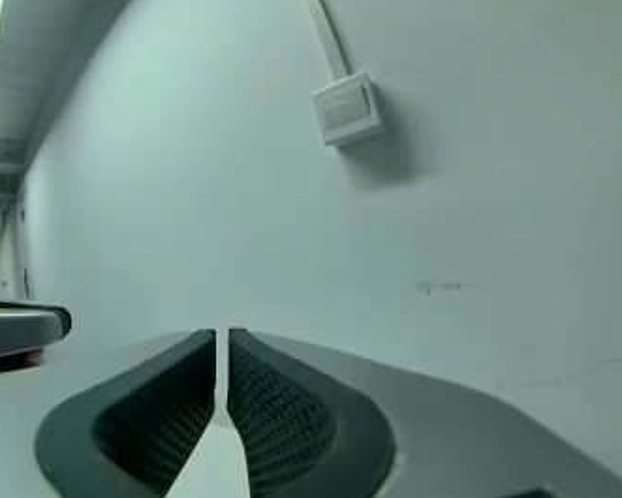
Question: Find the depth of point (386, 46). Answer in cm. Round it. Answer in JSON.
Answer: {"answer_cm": 37}

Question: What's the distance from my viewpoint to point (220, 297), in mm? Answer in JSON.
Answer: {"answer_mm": 605}

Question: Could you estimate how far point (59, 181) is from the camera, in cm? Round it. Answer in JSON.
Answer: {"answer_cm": 118}

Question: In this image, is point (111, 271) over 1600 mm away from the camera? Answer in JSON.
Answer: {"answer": false}

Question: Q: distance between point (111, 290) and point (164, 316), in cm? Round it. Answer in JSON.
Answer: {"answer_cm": 37}

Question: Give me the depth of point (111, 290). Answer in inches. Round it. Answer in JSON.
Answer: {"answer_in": 35}

